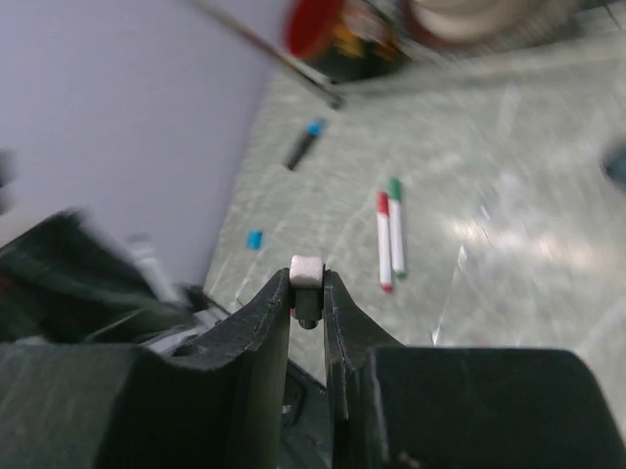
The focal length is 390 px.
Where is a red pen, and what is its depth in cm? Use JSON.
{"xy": [381, 239], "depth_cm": 46.5}
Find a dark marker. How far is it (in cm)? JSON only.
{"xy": [301, 146], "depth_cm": 61.5}
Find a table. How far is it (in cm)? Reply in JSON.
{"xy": [509, 195], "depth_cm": 37.6}
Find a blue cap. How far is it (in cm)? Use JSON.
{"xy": [255, 239], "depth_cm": 66.0}
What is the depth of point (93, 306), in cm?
25.2
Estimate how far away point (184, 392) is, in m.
0.044
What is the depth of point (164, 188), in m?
0.715
